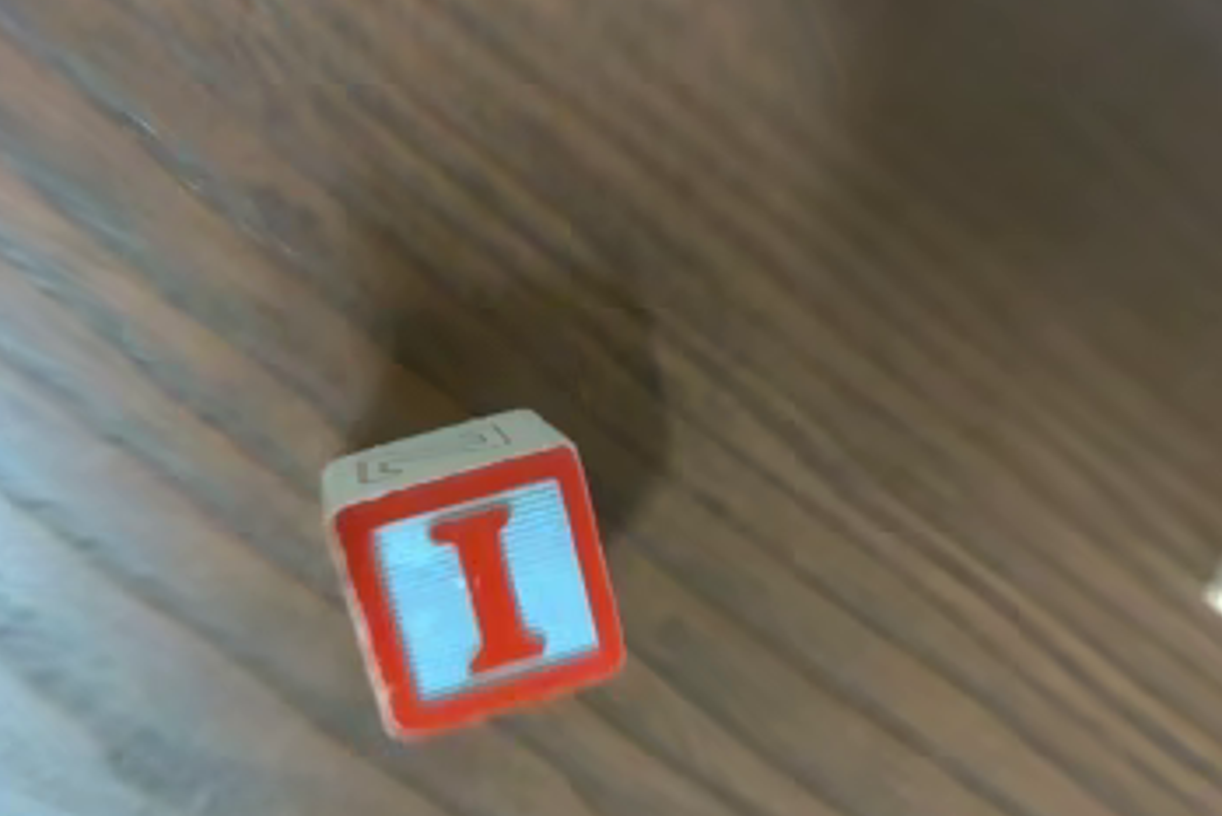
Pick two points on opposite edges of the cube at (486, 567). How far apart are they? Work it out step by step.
True size ~ 3.0 cm
Opposite edges: (352, 605), (598, 536)
Apparent size = sqrt((598 - 352)**2 + (605 - 536)**2) = 255 px
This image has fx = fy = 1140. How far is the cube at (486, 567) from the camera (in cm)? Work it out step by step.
Depth = focal length * true size / apparent size = 1140 * 3.0 / 255 = 13.4 cm
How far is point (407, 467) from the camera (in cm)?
14.1
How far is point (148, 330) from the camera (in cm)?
14.9
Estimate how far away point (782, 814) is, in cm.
18.5
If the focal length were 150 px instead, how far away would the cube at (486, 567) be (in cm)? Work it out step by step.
Depth = focal length * true size / apparent size = 150 * 3.0 / 255 = 1.8 cm
